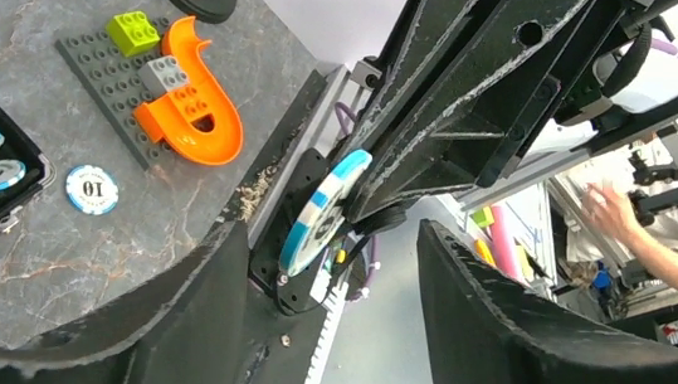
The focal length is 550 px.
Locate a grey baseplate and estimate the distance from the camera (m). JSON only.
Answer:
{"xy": [106, 90], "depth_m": 0.445}

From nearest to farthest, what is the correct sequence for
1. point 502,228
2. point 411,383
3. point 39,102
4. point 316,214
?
1. point 316,214
2. point 39,102
3. point 411,383
4. point 502,228

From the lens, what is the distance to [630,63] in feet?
1.060

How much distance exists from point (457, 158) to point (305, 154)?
0.419 m

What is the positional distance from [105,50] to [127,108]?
0.185 ft

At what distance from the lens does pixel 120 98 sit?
456 millimetres

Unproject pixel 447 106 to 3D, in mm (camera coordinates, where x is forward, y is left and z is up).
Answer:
(165, -33, 26)

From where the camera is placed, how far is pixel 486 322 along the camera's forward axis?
8.0 cm

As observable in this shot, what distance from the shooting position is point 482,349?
0.081 meters

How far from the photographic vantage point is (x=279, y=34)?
27.62 inches

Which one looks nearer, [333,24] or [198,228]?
[198,228]

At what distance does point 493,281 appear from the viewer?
99 mm

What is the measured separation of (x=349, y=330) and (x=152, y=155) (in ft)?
0.848

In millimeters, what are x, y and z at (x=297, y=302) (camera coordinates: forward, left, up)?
(510, 38, -102)

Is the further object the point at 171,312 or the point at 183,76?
the point at 183,76

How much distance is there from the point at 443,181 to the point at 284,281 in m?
0.323

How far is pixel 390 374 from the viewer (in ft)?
1.891

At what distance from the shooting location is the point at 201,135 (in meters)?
0.484
